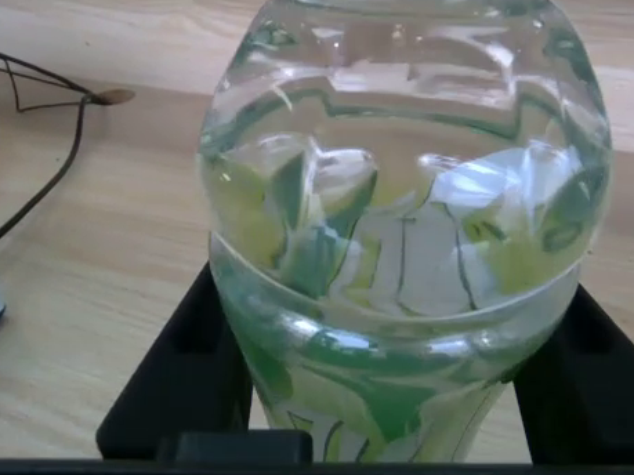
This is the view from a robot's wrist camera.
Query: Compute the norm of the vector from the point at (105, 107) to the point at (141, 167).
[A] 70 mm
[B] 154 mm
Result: [B] 154 mm
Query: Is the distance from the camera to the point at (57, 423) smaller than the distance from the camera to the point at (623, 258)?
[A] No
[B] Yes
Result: [B] Yes
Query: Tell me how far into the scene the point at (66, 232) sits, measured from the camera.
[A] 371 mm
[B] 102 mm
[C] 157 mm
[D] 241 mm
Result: [A] 371 mm
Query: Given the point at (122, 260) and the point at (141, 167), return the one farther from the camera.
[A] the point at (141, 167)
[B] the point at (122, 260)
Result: [A] the point at (141, 167)
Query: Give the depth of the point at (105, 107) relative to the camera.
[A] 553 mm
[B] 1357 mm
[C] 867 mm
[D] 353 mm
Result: [A] 553 mm
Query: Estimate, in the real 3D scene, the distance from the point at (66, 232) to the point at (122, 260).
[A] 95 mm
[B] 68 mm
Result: [B] 68 mm
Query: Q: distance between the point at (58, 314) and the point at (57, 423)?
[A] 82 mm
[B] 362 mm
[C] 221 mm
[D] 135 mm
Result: [A] 82 mm
